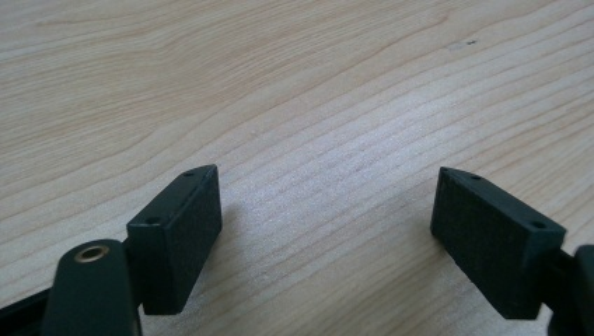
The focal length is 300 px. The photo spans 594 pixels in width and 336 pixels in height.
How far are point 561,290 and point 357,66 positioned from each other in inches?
4.74

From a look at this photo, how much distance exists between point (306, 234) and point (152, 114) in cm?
9.0

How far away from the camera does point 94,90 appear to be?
148 mm

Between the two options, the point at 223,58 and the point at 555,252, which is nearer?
the point at 555,252

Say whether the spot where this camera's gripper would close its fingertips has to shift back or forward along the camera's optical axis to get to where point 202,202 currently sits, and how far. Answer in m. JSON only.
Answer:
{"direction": "back", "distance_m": 0.035}

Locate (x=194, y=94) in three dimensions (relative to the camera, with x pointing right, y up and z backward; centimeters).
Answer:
(-4.9, 3.5, -14.5)

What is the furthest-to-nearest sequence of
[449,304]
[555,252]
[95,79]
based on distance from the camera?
[95,79] → [449,304] → [555,252]

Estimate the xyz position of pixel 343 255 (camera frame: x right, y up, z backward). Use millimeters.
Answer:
(18, -34, -115)

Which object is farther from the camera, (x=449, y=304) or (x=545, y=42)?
(x=545, y=42)

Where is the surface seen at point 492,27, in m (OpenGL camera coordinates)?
(0.109, 0.078, -0.167)

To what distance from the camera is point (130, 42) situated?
158 mm

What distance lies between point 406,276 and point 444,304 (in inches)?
0.59

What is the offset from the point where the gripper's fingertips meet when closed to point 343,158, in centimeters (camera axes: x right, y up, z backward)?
(1.0, 1.0, -1.9)

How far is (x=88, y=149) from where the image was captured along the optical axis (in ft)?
0.416

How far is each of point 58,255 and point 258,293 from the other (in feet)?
0.234

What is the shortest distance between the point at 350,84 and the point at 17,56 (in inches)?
6.49

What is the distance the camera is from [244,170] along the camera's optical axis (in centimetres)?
12.8

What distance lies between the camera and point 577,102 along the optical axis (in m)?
0.147

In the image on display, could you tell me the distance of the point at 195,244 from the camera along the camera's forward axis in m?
0.074

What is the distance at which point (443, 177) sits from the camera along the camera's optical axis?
90 millimetres

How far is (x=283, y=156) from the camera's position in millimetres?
132

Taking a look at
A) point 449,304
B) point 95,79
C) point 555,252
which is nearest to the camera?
point 555,252

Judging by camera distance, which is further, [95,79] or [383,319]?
[95,79]

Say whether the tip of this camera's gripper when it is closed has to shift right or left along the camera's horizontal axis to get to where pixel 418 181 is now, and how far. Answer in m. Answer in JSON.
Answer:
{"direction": "right", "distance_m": 0.041}

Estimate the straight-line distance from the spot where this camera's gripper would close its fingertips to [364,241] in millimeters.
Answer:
28

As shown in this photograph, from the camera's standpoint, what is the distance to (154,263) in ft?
0.199

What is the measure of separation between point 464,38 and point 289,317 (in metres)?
0.164
